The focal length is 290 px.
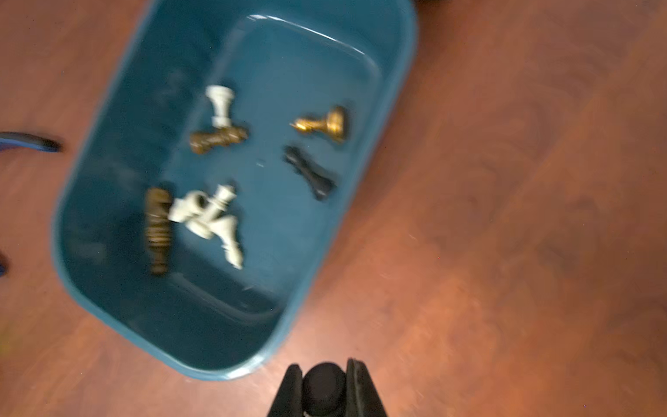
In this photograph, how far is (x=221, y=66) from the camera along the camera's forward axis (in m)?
0.24

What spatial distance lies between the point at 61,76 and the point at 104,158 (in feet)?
0.41

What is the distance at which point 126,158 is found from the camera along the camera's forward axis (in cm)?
21.2

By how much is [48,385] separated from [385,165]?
0.32 meters

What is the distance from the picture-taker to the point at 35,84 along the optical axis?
25.7 centimetres

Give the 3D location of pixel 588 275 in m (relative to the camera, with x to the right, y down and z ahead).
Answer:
(0.175, 0.043, 0.202)

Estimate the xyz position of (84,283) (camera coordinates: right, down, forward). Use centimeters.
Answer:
(-15.7, 4.4, 18.1)

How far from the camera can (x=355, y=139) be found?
0.22 meters

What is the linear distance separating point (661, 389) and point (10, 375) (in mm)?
487

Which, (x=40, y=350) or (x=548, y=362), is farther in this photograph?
(x=40, y=350)

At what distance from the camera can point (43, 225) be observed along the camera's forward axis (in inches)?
9.61

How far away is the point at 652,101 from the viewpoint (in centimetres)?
21.0

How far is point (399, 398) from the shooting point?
0.674ft

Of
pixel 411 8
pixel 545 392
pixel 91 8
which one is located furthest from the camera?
pixel 91 8

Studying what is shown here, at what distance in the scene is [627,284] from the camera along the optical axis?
0.653ft

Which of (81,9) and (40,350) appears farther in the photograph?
(81,9)

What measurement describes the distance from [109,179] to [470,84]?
0.889 feet

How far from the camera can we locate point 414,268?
21.3 cm

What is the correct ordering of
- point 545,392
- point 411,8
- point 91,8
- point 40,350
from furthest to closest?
point 91,8 > point 40,350 > point 545,392 > point 411,8

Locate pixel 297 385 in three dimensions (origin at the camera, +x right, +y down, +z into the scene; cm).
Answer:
(-1.0, 4.6, 8.1)

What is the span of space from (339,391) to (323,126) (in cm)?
17.3

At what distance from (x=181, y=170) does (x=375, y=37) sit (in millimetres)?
174

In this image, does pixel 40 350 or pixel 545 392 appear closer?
pixel 545 392
